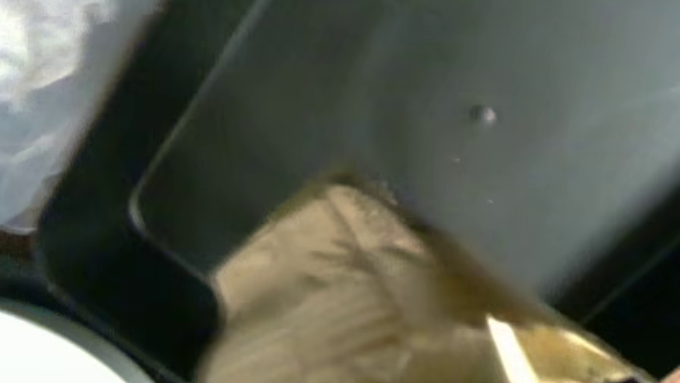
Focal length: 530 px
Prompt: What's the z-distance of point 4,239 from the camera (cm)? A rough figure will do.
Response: Approx. 23 centimetres.

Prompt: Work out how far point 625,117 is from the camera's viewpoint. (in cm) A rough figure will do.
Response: Approx. 17 centimetres.

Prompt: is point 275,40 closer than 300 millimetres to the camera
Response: Yes.

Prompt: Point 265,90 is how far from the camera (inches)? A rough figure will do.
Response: Approx. 8 inches.

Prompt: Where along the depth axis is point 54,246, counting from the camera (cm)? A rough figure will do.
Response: Approx. 19 centimetres.

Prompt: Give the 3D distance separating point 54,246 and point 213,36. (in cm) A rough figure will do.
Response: Approx. 9 centimetres.

